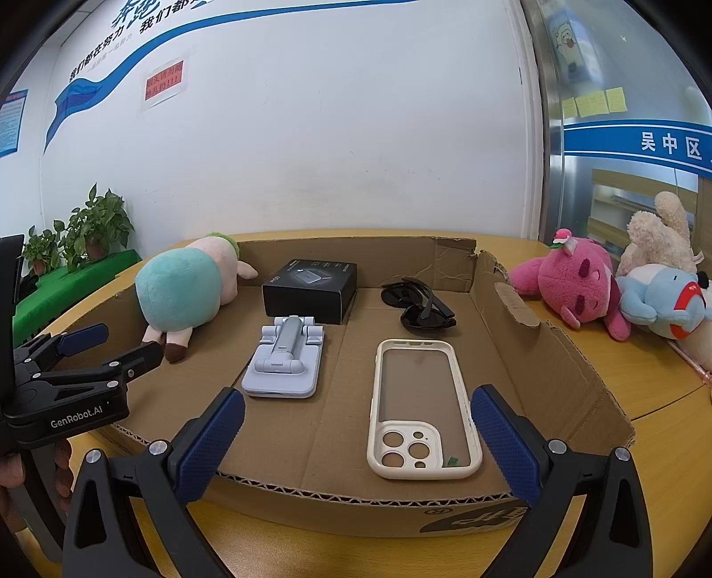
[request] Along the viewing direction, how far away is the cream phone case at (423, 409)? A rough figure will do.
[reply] The depth is 19 cm.
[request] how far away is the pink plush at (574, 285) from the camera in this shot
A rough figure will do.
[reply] Roughly 27 cm from the viewpoint.
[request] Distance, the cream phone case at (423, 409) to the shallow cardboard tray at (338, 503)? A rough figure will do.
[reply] 13 cm or so.
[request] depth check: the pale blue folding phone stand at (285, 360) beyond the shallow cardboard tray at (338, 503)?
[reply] yes
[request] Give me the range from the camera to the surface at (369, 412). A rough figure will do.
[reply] About 20 cm from the camera.
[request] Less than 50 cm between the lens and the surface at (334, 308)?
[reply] yes
